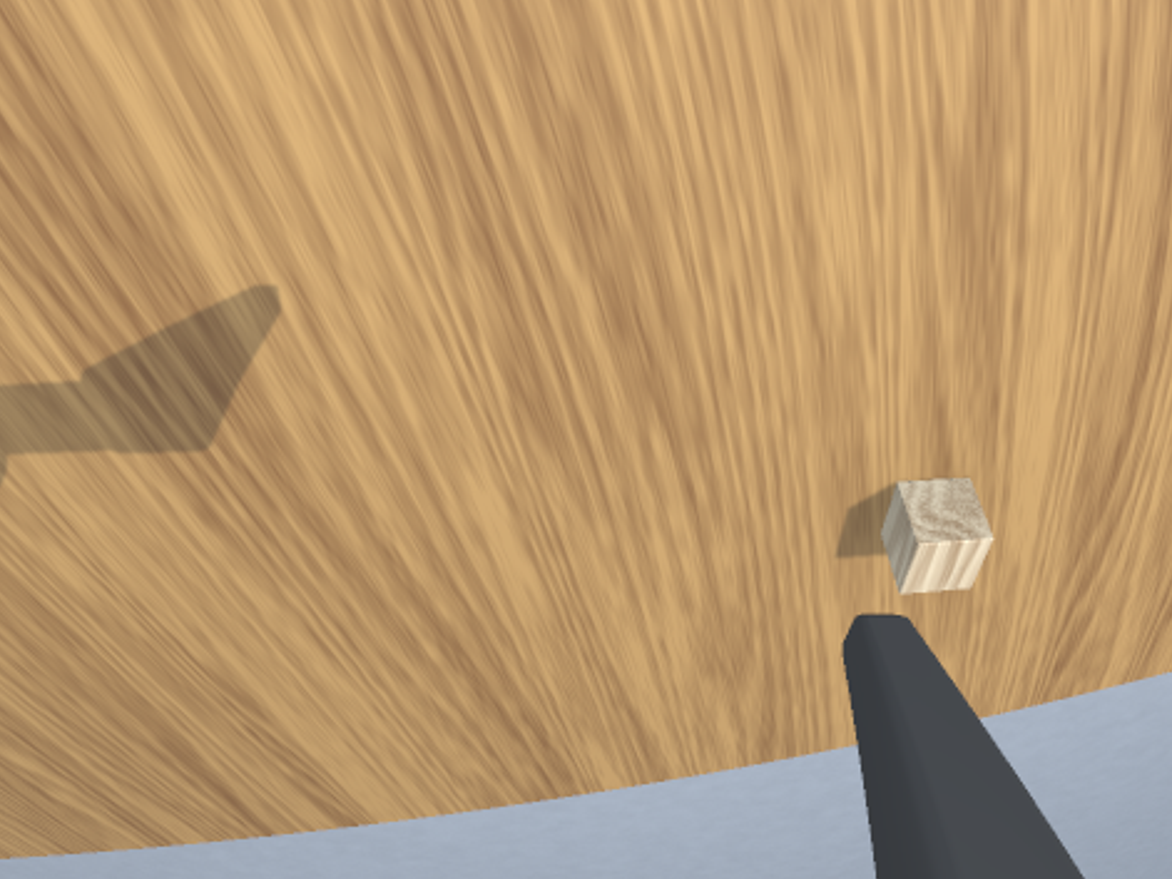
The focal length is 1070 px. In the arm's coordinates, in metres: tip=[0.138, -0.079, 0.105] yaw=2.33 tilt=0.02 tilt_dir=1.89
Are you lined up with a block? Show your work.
Block: at (936, 534)
Where the gripper would land: (424, 40)
Gap right in the picture ≈ 0.136 m
Gap up in the picture ≈ -0.129 m
Picture right, in the arm's axes = (cos(yaw), sin(yaw)) = (cos(2.33), sin(2.33)) = (-0.688, 0.725)
Picture up, in the arm's axes = (-sin(yaw), cos(yaw)) = (-0.725, -0.688)
Move = gap right × picture right + gap up × picture up = 0.136 × (-0.688, 0.725) + (-0.129) × (-0.725, -0.688) = (0.000, 0.187) m
Target = tip + move = (0.138, -0.079) + (0.000, 0.187) = (0.138, 0.108) m
Distance to move = √(0.000² + 0.187²) = 0.187 m
Lined up (within 0.02 m)? 0.187 ≥ 0.02, so no
